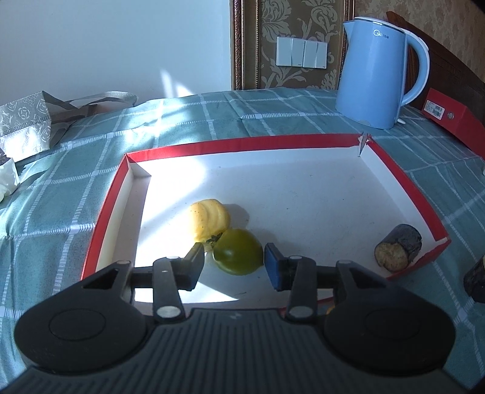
### What's the pale yellow fruit located at [209, 220]'s width?
About 1.2 inches.

### Which of the green tomato located at [238, 256] and the red-rimmed box located at [103, 218] is at the greater distance from the camera?
The red-rimmed box.

### Now find how far the eggplant chunk located at [399, 252] is from the red-rimmed box located at [103, 218].
About 9.7 inches.

